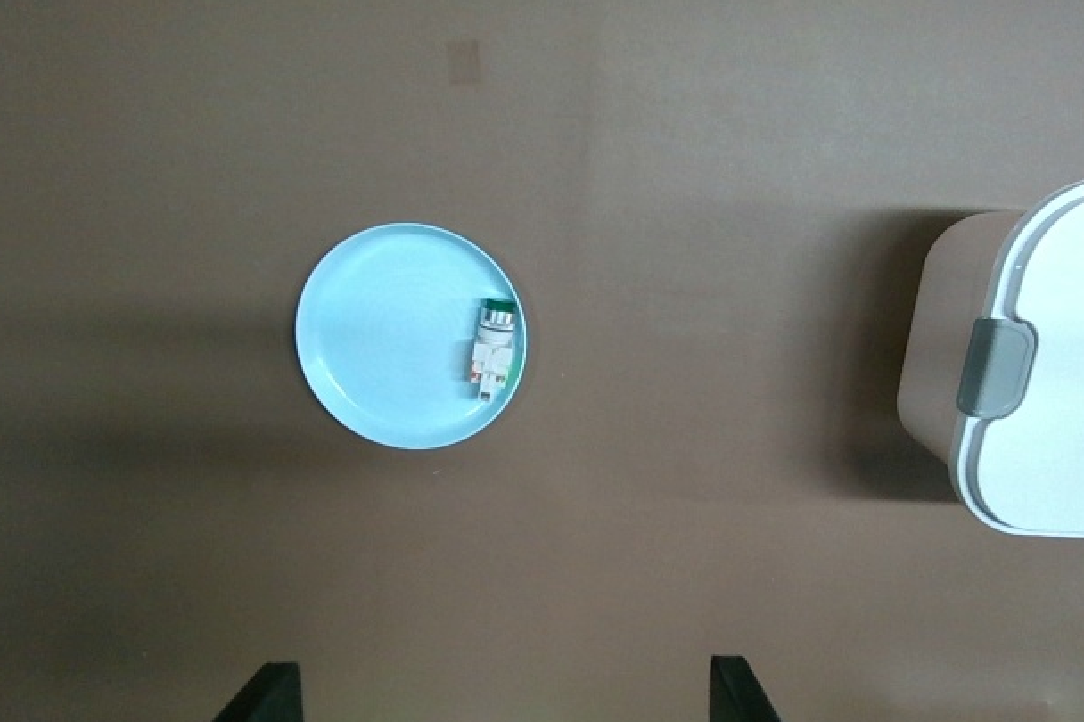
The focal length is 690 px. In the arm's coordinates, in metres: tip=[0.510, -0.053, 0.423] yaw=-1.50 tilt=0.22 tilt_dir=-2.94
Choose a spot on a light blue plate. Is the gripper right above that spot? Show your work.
Light blue plate: pixel (389, 336)
Going straight down, the gripper lands at: (524, 335)
Offset right in the image ~ -0.111 m
Offset up in the image ~ 0.001 m
Image right, in the arm's axes = (cos(yaw), sin(yaw)) = (cos(-1.50), sin(-1.50)) = (0.071, -0.997)
Image up, in the arm's axes = (-sin(yaw), cos(yaw)) = (0.997, 0.071)
Move = offset right * image right + offset up * image up = -0.111 * (0.071, -0.997) + 0.001 * (0.997, 0.071) = (-0.007, 0.111) m
Target = tip + move = (0.510, -0.053) + (-0.007, 0.111) = (0.503, 0.058) m
Distance to move = sqrt((-0.007)**2 + 0.111**2) = 0.111 m
Lined up (within 0.02 m)? 0.111 >= 0.02, so no
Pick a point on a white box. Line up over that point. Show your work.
White box: pixel (1047, 389)
Going straight down, the gripper lands at: (524, 335)
Offset right in the image ~ 0.340 m
Offset up in the image ~ -0.017 m
Image right, in the arm's axes = (cos(yaw), sin(yaw)) = (cos(-1.50), sin(-1.50)) = (0.071, -0.997)
Image up, in the arm's axes = (-sin(yaw), cos(yaw)) = (0.997, 0.071)
Move = offset right * image right + offset up * image up = 0.340 * (0.071, -0.997) + (-0.017) * (0.997, 0.071) = (0.007, -0.340) m
Target = tip + move = (0.510, -0.053) + (0.007, -0.340) = (0.517, -0.393) m
Distance to move = sqrt(0.007**2 + (-0.340)**2) = 0.340 m
Lined up before moving (within 0.02 m)? 0.340 >= 0.02, so no
